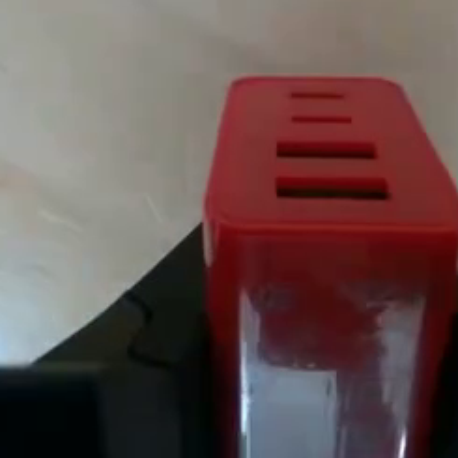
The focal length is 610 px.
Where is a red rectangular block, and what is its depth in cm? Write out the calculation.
Location: (331, 225)
Edge pixels: (206, 276), (457, 276)
Apparent size = 457 − 206 = 251 px
True size ≈ 2.8 cm
Depth = focal length × true size / apparent size = 610 × 2.8 / 251 = 6.8 cm
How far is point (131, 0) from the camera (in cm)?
11.0
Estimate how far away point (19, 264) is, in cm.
13.1
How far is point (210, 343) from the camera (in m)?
0.070
